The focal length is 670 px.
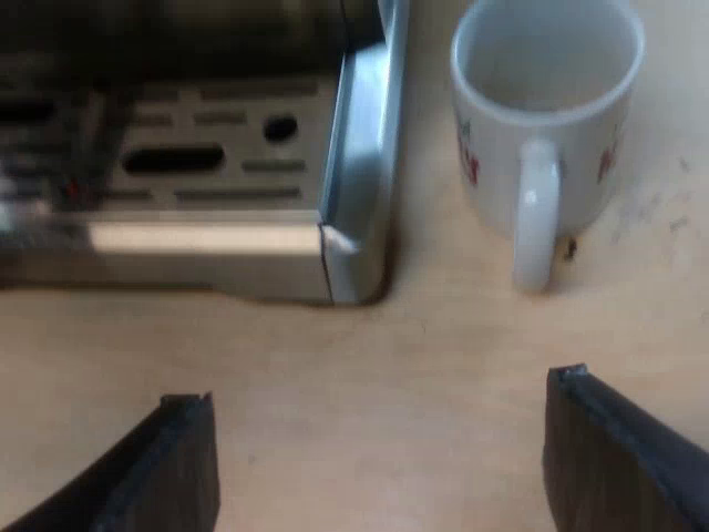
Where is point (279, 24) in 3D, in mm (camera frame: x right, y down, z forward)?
(-45, -134, 360)

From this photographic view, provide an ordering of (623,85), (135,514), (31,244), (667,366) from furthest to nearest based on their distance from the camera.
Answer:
(31,244), (667,366), (623,85), (135,514)

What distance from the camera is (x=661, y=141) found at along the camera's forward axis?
374mm

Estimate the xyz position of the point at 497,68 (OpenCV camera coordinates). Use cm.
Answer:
(6.6, -10.4, 33.6)

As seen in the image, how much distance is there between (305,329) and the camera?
36.1 centimetres

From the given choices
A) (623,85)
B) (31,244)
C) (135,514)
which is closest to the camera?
(135,514)

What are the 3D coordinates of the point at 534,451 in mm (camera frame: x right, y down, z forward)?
(78, 80, 313)

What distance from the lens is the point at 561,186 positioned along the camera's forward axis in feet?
1.02

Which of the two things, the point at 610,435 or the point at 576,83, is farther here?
the point at 576,83

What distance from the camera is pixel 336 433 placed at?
33.3cm

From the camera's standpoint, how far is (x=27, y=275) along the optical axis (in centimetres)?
37.6

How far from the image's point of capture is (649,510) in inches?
3.21

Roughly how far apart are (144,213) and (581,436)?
0.931 ft

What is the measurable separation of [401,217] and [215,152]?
0.11 metres

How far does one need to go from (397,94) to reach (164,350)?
0.19 metres

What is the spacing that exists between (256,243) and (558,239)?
15.8cm

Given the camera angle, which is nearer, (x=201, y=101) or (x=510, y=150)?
(x=510, y=150)

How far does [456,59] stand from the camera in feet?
0.98

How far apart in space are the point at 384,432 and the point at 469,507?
52mm

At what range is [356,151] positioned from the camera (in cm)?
33.8

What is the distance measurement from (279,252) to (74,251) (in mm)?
111

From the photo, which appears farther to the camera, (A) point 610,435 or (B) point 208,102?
(B) point 208,102

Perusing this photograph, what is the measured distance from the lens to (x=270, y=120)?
13.89 inches
